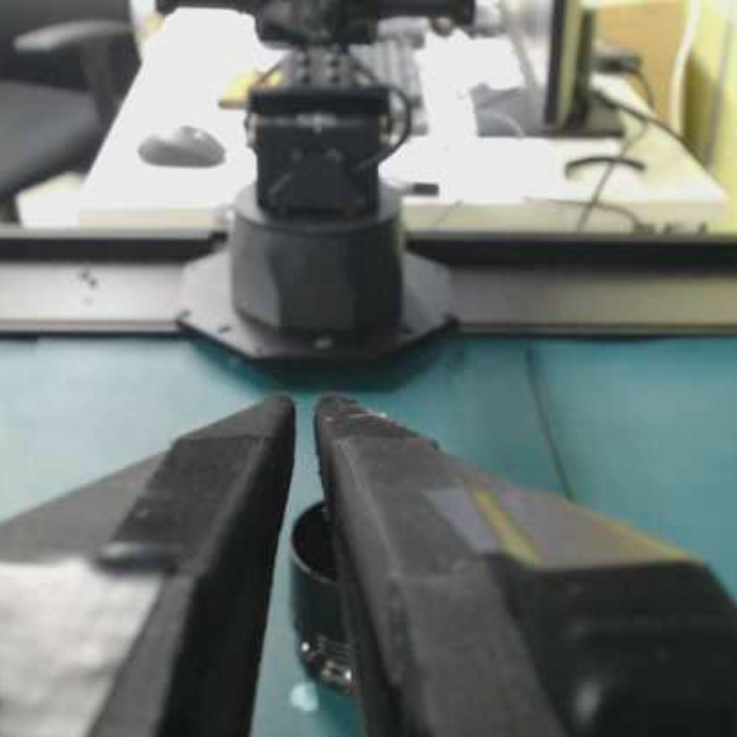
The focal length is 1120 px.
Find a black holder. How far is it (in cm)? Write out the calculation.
Pixel: (320, 592)
Opposite edges: (302, 513), (328, 686)
Apparent size = sqrt((328 - 302)^2 + (686 - 513)^2) = 175 px
Real size: about 8.0 cm
Distance = focal length * real size / apparent size = 1120 * 8.0 / 175 = 51.2 cm
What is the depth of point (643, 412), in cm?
74.5
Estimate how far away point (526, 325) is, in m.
0.851
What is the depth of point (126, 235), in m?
0.972
